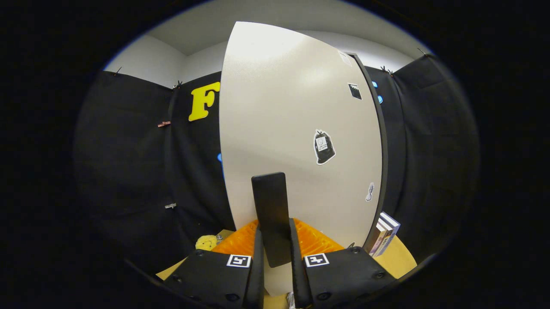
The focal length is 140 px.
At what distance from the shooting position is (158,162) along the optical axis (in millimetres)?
442

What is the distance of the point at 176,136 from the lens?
50.2 centimetres

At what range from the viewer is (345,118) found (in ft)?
0.49

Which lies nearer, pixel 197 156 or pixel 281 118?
pixel 281 118

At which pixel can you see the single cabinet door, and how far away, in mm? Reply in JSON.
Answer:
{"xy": [296, 111], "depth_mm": 137}

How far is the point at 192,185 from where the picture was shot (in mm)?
482

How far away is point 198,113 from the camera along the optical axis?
53.1 cm

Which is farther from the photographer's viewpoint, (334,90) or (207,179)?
(207,179)

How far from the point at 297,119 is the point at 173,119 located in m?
0.67

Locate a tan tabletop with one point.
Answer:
(401, 260)

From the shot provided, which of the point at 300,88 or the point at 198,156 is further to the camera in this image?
the point at 198,156

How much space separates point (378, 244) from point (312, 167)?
0.922 ft

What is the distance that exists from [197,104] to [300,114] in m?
0.62

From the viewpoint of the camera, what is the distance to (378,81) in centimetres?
42.6

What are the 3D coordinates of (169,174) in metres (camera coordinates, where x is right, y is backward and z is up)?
(-0.478, -0.478, -0.074)

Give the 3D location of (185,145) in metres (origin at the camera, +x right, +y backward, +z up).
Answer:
(-0.393, -0.500, 0.072)

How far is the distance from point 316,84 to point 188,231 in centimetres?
72.2

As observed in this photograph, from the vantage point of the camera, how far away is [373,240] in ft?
0.68

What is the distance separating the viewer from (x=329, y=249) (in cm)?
7.5
